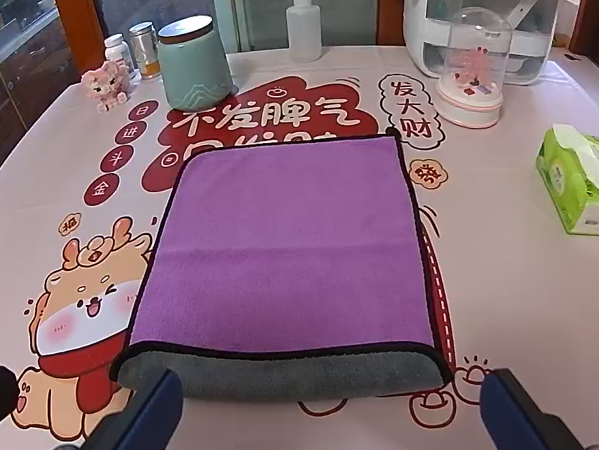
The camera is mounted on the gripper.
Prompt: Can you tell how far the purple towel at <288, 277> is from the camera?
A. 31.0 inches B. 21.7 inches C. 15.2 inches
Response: C

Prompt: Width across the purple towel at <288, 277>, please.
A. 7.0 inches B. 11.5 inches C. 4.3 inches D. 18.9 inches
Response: B

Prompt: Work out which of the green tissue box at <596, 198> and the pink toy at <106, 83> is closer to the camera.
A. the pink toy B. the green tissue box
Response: B

